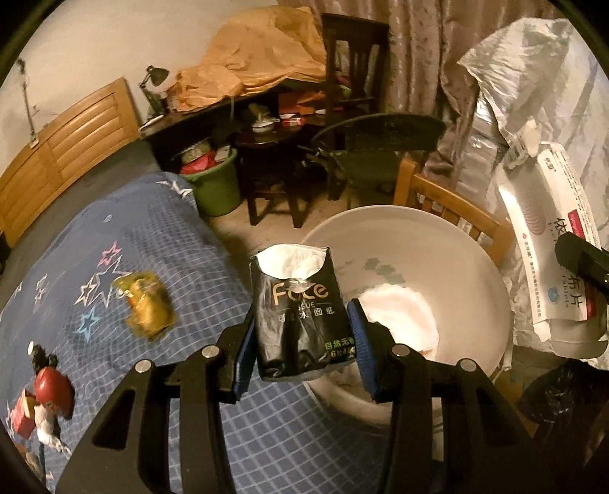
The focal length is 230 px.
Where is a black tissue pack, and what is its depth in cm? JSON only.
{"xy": [297, 304], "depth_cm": 10.2}
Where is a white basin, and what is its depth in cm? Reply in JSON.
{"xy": [456, 247], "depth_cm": 26.1}
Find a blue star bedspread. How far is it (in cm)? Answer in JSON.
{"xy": [113, 266], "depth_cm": 30.7}
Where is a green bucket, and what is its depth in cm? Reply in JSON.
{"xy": [216, 182], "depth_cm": 111.2}
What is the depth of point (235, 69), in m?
1.029
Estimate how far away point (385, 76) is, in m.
0.897
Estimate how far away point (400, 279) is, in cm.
37.8
